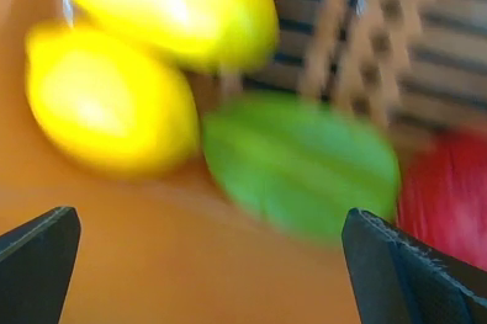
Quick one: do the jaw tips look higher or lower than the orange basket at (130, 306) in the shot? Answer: higher
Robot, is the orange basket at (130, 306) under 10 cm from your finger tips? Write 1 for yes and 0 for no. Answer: 1
